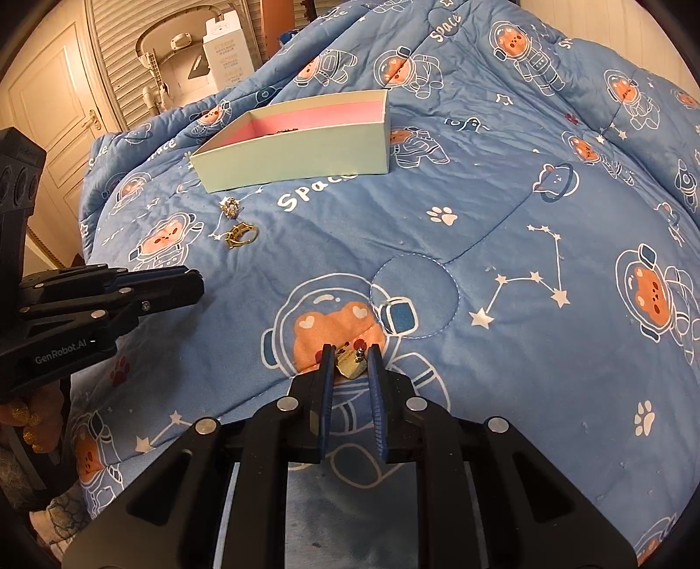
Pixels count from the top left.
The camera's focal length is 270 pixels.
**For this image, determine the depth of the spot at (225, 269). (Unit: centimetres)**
17.0 centimetres, roughly.

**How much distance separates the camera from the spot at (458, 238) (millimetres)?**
About 161 millimetres from the camera.

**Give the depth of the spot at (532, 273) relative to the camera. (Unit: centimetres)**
Roughly 13.4 centimetres from the viewpoint.

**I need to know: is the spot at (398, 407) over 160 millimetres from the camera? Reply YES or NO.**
NO

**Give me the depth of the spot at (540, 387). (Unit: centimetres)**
The camera is 9.3 centimetres from the spot at (540, 387).

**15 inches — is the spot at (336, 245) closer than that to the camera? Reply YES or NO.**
YES

